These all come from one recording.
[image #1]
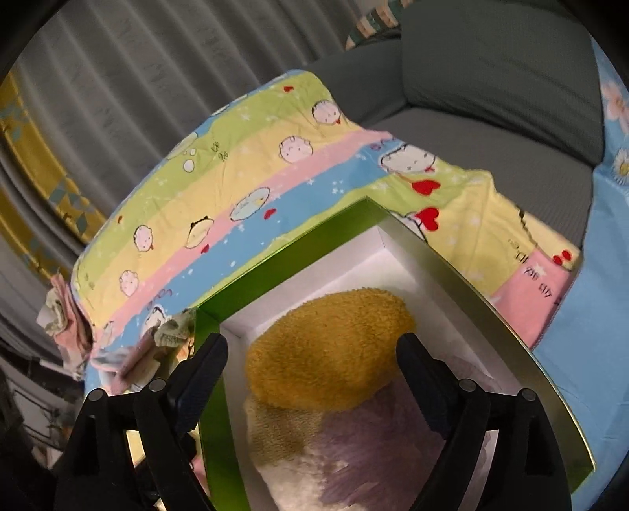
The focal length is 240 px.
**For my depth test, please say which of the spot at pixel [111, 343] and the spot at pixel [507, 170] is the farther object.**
The spot at pixel [111, 343].

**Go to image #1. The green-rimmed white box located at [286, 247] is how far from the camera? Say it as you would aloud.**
Twenty-two centimetres.

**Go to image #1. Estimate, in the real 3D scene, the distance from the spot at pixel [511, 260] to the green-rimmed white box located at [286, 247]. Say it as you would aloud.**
Twenty-two centimetres.

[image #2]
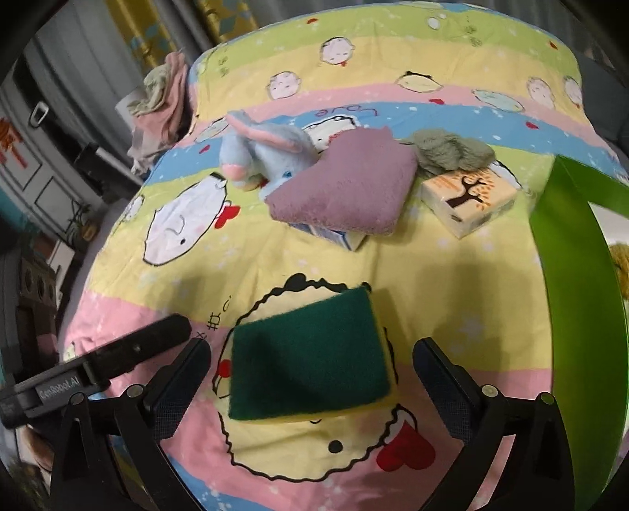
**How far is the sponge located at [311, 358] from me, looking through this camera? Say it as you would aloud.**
Twelve centimetres.

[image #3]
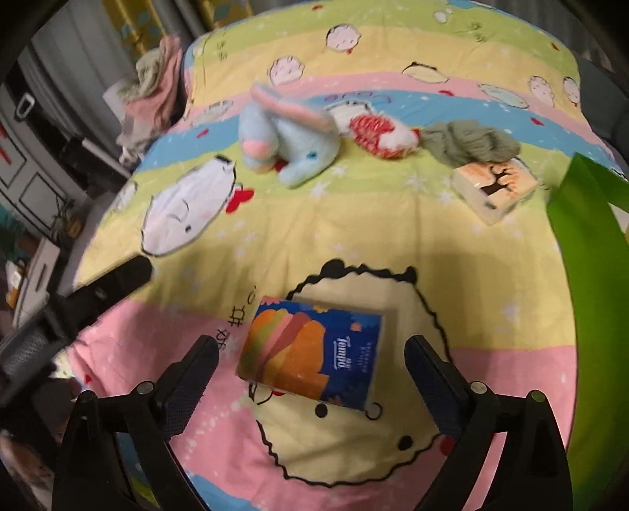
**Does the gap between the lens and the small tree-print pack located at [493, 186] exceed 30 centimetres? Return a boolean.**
False

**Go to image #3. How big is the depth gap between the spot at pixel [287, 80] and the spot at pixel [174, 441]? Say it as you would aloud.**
Twenty-seven centimetres.

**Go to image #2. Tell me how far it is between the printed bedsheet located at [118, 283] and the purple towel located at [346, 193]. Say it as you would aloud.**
Thirty-three centimetres.

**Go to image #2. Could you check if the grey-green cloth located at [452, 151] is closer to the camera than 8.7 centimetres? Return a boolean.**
False

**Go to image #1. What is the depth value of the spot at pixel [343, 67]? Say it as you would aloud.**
Forty-nine centimetres.

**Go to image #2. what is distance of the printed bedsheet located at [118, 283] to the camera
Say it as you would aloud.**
Twenty-seven centimetres.

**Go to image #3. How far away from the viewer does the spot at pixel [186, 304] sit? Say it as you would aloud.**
Nineteen centimetres.

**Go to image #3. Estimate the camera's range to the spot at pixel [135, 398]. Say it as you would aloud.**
Six centimetres.

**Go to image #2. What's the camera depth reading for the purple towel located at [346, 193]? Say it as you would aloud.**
Fifteen centimetres.

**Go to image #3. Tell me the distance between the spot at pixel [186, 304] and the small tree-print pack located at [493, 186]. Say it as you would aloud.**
Twenty-seven centimetres.

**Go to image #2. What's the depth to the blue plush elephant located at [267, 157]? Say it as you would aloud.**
Twenty-one centimetres.

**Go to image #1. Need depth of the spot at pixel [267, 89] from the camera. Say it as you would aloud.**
Forty-eight centimetres.

